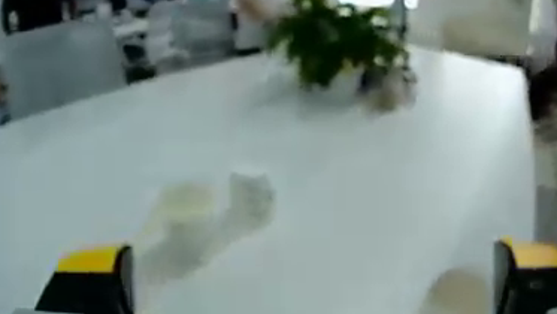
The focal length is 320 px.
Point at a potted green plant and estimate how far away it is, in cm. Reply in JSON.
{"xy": [330, 42], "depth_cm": 77.0}
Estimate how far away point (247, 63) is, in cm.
133.4
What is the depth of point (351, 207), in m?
0.477
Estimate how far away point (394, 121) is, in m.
0.800
